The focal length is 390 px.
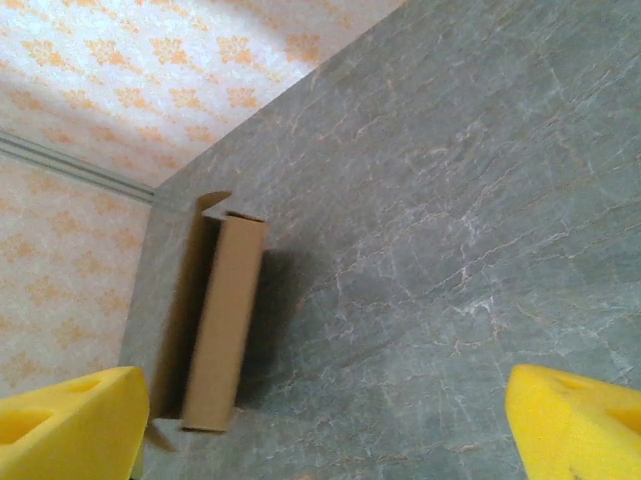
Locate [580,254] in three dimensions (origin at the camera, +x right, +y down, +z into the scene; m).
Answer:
(0.170, 0.012, 0.257)

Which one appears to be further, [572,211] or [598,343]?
[572,211]

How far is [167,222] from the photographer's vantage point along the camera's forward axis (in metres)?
0.81

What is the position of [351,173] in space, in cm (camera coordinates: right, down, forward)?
(3.0, -7.2, 44.4)

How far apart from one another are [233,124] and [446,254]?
0.50 meters

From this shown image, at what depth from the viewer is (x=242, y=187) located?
2.019 ft

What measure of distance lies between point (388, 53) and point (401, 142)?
0.430 feet

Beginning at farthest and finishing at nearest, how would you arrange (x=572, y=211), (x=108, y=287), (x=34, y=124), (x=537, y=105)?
(x=108, y=287) > (x=34, y=124) > (x=537, y=105) > (x=572, y=211)

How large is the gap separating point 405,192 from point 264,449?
0.31 m

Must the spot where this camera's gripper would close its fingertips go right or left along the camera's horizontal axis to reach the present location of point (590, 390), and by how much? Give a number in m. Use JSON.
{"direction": "right", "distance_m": 0.051}

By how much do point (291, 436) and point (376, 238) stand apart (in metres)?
0.22

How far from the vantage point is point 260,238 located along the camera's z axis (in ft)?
1.29

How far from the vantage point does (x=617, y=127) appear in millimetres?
263

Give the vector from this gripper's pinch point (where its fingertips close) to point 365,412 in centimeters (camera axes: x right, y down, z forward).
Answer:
(3.5, 11.8, 24.7)

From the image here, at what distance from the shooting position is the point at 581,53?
29.5cm

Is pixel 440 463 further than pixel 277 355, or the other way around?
pixel 277 355

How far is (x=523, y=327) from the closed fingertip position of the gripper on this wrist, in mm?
225

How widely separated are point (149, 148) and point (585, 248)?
2.494 feet

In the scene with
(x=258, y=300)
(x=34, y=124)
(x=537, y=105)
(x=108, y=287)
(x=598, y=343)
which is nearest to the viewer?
(x=598, y=343)

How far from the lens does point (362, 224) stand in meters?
0.41

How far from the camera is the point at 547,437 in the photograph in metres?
0.08

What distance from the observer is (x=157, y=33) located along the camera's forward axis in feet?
1.71

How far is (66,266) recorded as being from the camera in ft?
2.57

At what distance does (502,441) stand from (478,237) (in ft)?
0.48

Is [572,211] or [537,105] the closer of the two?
[572,211]

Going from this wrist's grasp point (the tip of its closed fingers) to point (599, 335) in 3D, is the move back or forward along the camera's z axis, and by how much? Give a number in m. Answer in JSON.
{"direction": "forward", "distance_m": 0.144}

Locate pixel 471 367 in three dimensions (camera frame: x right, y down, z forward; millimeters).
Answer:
(108, 96, 287)
